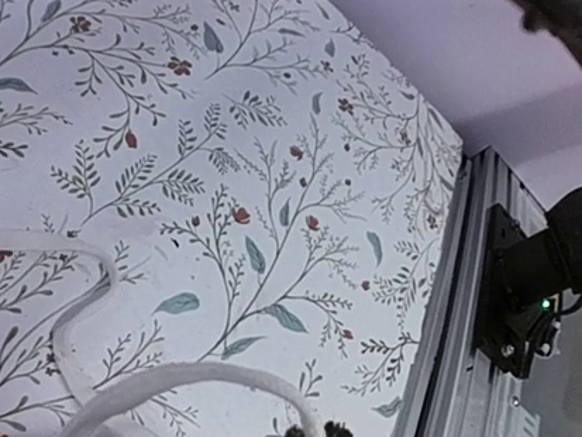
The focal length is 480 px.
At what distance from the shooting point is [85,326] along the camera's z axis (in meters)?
0.204

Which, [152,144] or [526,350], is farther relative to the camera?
[526,350]

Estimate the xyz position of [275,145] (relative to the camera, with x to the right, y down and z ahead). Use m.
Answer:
(-0.011, -0.051, 0.339)

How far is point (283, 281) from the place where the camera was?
287 mm

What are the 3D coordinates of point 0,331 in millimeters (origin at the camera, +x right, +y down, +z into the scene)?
(-126, 49, 179)

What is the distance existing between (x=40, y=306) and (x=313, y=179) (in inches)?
8.30

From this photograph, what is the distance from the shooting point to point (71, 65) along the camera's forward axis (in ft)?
0.855

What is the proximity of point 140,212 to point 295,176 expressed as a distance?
0.123 meters

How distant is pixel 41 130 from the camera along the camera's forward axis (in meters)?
0.232

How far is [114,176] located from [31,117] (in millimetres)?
57

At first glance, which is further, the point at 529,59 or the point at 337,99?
the point at 529,59

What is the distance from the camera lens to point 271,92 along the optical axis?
1.191 ft

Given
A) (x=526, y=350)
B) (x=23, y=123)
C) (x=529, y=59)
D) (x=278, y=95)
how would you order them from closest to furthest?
(x=23, y=123) < (x=278, y=95) < (x=526, y=350) < (x=529, y=59)

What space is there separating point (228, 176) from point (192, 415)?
0.147 meters

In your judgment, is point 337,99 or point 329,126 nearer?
point 329,126

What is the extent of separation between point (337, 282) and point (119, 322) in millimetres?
149

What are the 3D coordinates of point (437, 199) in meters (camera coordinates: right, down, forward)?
(0.139, -0.018, 0.441)

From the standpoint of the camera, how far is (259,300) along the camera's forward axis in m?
0.271

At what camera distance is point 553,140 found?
55.7 centimetres

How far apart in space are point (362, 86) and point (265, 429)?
33.6cm

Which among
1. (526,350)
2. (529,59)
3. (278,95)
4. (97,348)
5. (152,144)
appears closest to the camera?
(97,348)

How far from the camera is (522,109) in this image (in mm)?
542

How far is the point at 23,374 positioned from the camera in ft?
0.581
